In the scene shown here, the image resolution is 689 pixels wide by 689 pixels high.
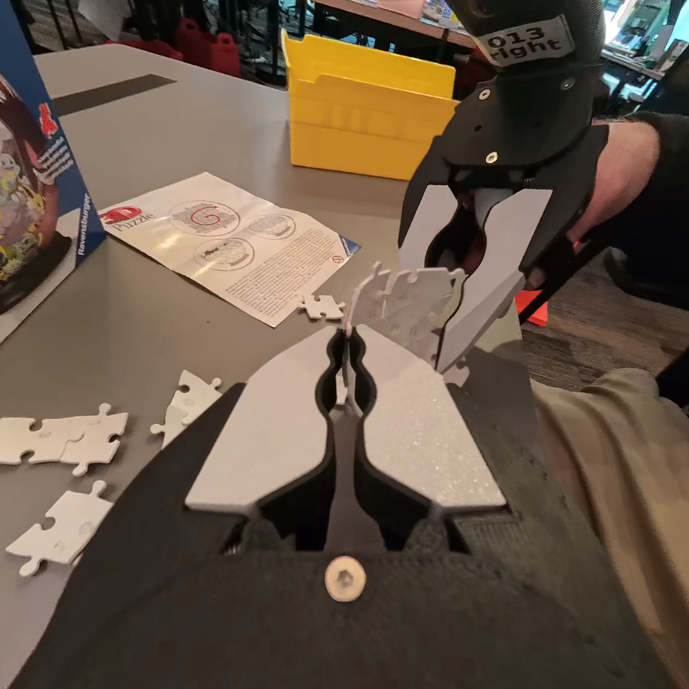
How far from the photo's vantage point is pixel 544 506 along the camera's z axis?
6.2 cm

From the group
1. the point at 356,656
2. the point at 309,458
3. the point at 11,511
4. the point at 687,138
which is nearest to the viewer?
the point at 356,656

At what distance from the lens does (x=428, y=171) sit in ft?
0.646

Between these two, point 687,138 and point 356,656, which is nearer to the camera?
point 356,656

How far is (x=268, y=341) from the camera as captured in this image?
0.783ft

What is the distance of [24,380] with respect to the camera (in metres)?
0.188

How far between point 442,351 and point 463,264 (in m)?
0.072

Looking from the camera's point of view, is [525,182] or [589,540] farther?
[525,182]

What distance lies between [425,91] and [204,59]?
303.9 cm

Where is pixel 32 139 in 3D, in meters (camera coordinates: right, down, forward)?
(-0.189, -0.124, 0.202)

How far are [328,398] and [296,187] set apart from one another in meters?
0.372

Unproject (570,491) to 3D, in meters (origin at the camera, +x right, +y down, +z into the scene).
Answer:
(0.157, 0.102, 0.219)

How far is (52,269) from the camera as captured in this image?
23.0 centimetres

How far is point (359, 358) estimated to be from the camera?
0.108 metres

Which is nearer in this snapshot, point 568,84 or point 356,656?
point 356,656

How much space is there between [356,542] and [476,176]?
8.15 inches

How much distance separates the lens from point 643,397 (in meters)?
0.279

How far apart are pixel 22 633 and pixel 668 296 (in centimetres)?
46.9

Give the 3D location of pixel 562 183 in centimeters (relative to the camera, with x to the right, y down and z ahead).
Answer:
(10.2, -7.5, 15.2)

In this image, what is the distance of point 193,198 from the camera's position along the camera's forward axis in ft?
1.129

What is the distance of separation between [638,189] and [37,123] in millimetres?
381

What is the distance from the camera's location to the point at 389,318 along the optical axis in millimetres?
171

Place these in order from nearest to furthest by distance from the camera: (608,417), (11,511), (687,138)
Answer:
(11,511) → (687,138) → (608,417)
